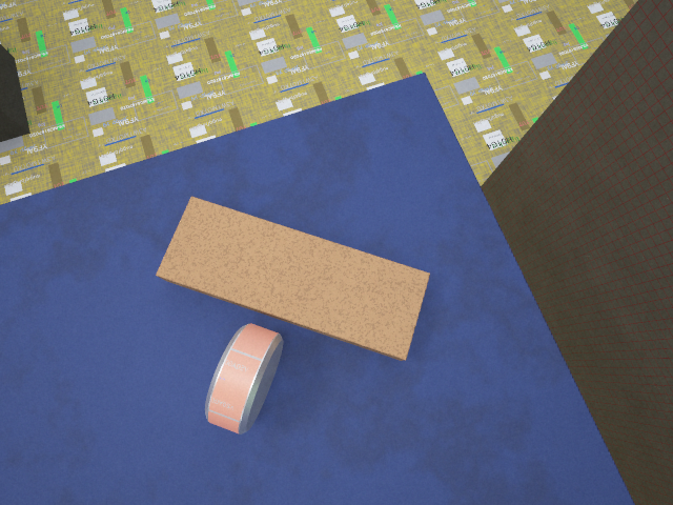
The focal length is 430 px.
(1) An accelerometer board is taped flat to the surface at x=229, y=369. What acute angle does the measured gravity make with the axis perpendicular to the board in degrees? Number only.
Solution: 6
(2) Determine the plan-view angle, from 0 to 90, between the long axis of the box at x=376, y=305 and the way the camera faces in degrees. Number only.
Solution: 75
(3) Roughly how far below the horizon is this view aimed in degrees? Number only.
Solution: 75
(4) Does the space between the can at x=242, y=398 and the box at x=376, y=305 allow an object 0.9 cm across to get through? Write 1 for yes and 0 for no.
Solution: 1
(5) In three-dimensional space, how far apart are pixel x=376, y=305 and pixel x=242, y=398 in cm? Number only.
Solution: 14.1
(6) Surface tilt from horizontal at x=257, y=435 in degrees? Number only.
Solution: 0
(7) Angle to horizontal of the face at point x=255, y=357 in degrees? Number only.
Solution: 26
